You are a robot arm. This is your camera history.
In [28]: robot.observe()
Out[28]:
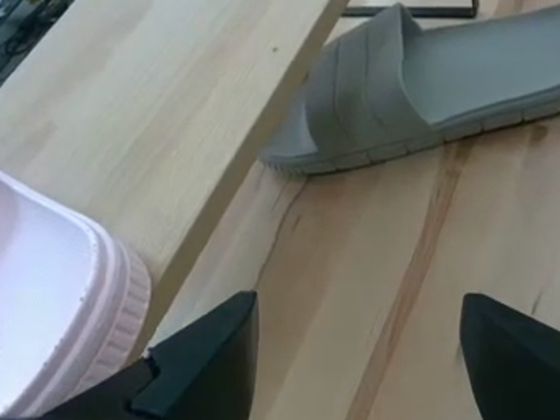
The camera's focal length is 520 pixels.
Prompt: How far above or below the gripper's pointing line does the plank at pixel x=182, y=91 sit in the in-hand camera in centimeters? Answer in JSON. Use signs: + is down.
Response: {"down_cm": -3.1}

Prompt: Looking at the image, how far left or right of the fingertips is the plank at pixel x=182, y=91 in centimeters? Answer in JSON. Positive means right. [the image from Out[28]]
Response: {"right_cm": -7.1}

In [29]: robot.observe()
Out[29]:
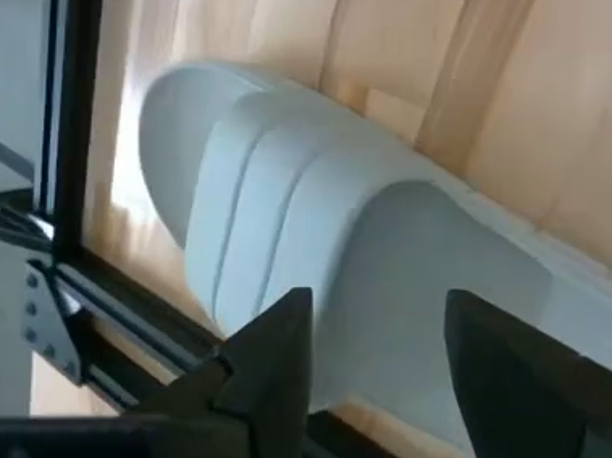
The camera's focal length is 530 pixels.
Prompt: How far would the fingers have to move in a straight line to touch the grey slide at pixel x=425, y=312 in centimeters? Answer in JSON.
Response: {"value_cm": 8.9}

